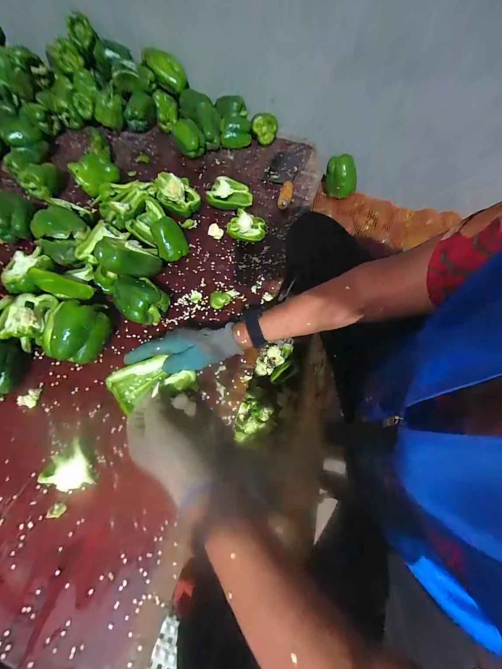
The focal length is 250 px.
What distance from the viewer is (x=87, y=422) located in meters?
0.39

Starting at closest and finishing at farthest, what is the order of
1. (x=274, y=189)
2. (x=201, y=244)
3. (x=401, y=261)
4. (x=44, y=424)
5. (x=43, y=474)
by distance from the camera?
1. (x=401, y=261)
2. (x=43, y=474)
3. (x=44, y=424)
4. (x=201, y=244)
5. (x=274, y=189)

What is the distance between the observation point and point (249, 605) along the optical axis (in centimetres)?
21.4

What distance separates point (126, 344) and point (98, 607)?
0.35 meters

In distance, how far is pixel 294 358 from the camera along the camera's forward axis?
0.77 m

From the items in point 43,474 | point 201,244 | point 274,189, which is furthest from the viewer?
point 274,189

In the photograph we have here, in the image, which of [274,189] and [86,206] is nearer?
[86,206]

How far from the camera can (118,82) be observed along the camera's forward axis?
0.67 m

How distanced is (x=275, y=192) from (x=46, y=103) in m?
0.65

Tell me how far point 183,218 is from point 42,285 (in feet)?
1.02

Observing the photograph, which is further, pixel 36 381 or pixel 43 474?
pixel 36 381

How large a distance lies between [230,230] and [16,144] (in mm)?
578

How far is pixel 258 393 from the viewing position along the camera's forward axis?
29.39 inches

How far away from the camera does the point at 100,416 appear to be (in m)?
0.40

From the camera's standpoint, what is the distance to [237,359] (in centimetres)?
45.5

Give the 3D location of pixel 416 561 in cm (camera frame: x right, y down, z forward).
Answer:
(18.4, 25.3, 28.3)

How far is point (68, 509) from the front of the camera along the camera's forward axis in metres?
0.34

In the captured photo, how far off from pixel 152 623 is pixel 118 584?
0.194 ft

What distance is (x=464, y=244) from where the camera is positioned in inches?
9.10

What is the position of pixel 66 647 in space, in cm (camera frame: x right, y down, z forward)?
(-20.7, 35.1, 28.4)

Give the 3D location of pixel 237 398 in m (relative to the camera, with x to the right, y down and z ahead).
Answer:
(-0.023, 0.106, 0.422)

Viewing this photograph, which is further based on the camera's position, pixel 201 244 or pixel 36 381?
pixel 201 244

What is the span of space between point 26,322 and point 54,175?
0.41m
